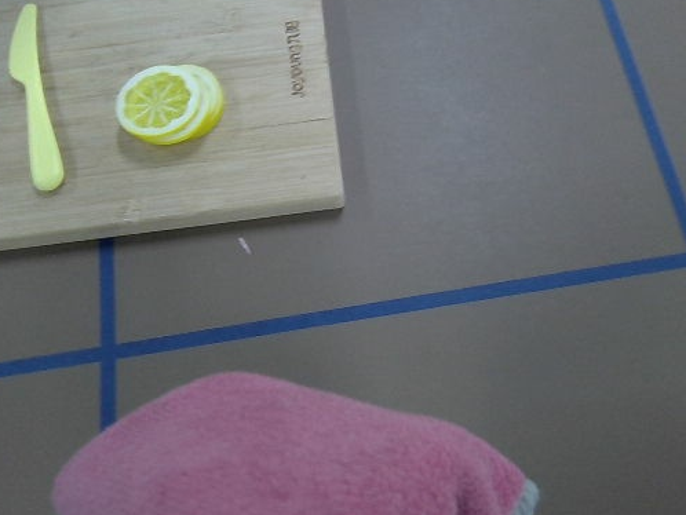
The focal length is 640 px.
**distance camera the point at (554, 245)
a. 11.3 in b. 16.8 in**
b

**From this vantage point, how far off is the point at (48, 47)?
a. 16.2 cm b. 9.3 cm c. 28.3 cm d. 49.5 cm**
d

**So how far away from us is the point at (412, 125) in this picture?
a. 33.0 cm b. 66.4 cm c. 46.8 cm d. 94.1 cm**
c

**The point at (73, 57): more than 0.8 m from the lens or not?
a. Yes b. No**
b

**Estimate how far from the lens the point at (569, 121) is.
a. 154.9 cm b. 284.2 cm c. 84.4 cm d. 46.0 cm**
d

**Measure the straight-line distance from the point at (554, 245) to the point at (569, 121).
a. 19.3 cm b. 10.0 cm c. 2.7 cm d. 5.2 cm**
b

